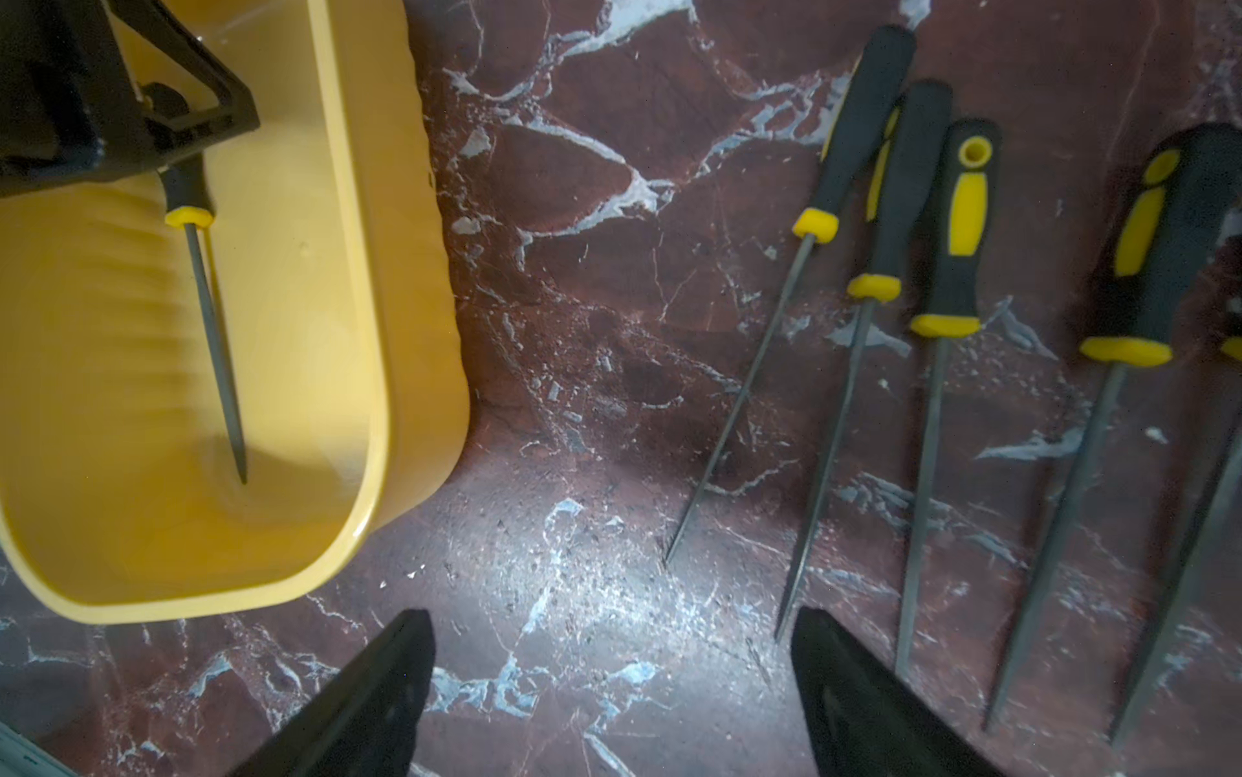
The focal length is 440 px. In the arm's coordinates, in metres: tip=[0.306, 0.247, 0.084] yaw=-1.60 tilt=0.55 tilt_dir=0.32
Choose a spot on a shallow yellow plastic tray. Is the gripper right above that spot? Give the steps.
Shallow yellow plastic tray: at (136, 532)
Going straight down, the gripper lands at: (652, 537)
Gap right in the image ≈ -0.202 m
Gap up in the image ≈ -0.003 m
Image right, in the arm's axes = (cos(yaw), sin(yaw)) = (cos(-1.60), sin(-1.60)) = (-0.029, -1.000)
Image up, in the arm's axes = (-sin(yaw), cos(yaw)) = (1.000, -0.029)
Move = gap right * image right + gap up * image up = -0.202 * (-0.029, -1.000) + (-0.003) * (1.000, -0.029) = (0.003, 0.202) m
Goal = tip + move = (0.306, 0.247) + (0.003, 0.202) = (0.309, 0.449) m
Distance to move = sqrt(0.003^2 + 0.202^2) = 0.202 m
Lined up (within 0.02 m)? 0.202 >= 0.02, so no
